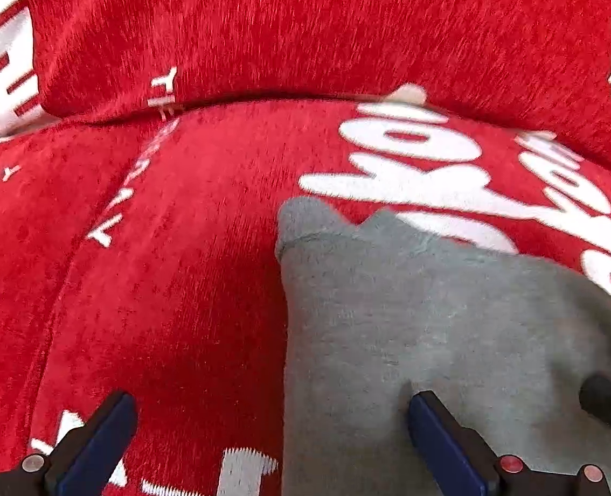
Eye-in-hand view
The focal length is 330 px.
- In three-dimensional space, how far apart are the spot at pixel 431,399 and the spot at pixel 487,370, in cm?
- 4.1 cm
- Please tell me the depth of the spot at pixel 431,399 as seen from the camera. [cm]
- 9.9 cm
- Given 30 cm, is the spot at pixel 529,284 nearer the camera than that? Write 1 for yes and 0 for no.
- 1
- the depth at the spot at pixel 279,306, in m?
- 0.175 m
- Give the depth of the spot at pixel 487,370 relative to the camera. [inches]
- 4.7 in
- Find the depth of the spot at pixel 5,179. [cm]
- 26.4 cm
